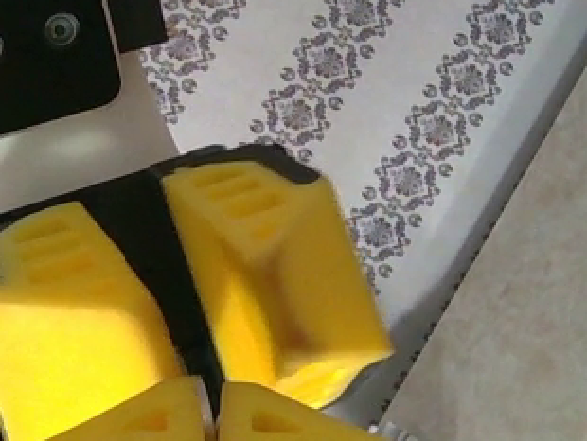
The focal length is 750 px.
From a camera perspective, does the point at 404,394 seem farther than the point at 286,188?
Yes

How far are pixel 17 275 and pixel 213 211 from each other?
3.6cm

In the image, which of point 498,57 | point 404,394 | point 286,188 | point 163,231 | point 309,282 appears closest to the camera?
point 309,282

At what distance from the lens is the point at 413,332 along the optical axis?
2.634ft

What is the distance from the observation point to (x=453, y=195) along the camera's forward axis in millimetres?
787

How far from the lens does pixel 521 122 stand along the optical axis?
30.97 inches

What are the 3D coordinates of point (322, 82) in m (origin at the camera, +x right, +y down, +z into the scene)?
(0.029, -0.138, 0.742)

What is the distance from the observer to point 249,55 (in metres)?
0.723

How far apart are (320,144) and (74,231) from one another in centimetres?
62.1

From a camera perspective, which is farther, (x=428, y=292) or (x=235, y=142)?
(x=428, y=292)

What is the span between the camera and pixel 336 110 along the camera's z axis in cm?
74.9

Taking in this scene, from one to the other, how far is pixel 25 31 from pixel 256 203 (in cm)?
7.7

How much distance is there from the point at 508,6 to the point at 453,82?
9.5 centimetres

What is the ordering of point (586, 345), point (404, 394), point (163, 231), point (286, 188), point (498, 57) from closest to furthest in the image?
1. point (286, 188)
2. point (163, 231)
3. point (586, 345)
4. point (404, 394)
5. point (498, 57)

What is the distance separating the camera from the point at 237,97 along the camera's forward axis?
728 mm

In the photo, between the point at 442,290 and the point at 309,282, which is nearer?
the point at 309,282

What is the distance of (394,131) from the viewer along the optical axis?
76.5 centimetres

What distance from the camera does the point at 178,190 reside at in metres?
0.151

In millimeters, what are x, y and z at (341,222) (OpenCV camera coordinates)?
(8, 0, 135)

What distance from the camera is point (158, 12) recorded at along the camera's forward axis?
18.1cm

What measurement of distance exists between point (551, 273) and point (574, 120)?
0.164m

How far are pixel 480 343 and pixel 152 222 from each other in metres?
0.515

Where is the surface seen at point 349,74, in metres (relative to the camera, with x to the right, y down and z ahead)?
(0.055, -0.146, 0.746)
